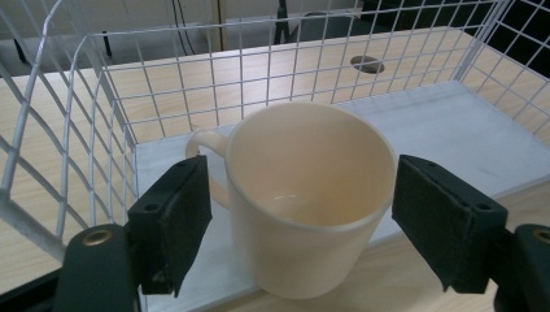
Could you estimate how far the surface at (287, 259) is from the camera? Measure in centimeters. 12.2 centimeters or so.
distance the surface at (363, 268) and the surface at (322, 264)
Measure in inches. About 4.0 inches apart.
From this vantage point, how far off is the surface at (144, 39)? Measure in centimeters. Depth: 154.6 centimeters.
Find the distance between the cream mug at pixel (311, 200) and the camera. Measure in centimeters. The depth is 18.9 centimeters.
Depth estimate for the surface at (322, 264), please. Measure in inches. Its depth is about 4.8 inches.
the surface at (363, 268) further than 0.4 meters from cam No
